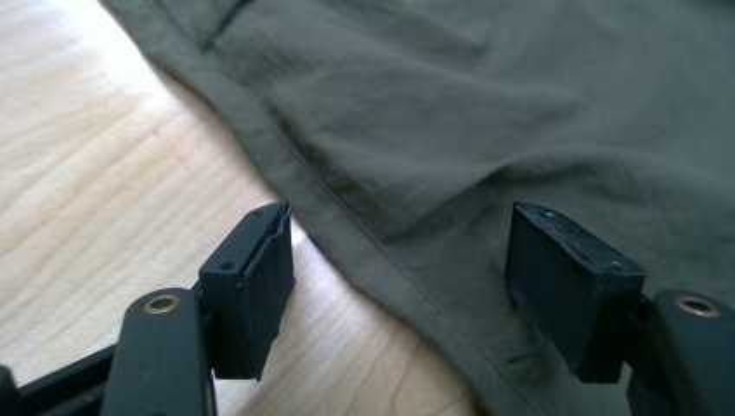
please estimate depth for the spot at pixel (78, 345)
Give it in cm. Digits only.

9.8

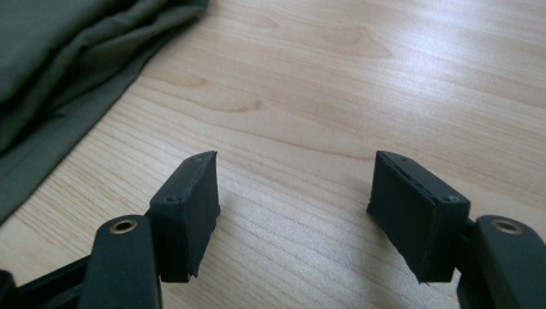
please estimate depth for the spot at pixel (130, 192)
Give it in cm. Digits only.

11.8

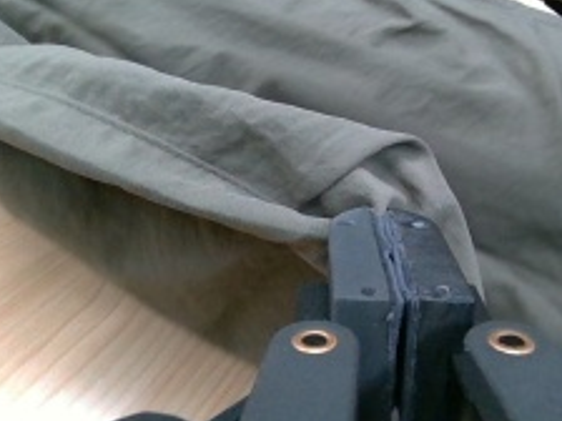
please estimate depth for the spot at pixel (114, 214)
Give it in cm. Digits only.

24.5

